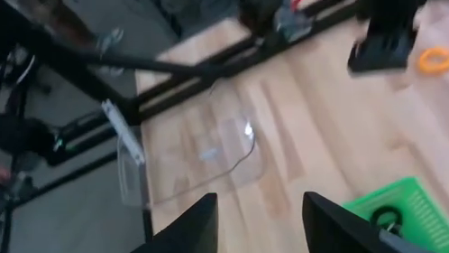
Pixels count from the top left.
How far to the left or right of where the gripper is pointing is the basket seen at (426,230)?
The lateral shift required before the jaws line up with the basket seen at (426,230) is 24.5 cm right.

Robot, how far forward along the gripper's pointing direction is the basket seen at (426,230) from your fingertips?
Looking down the gripper's axis, the fingertips are behind the basket seen at (426,230) by 24.0 cm.

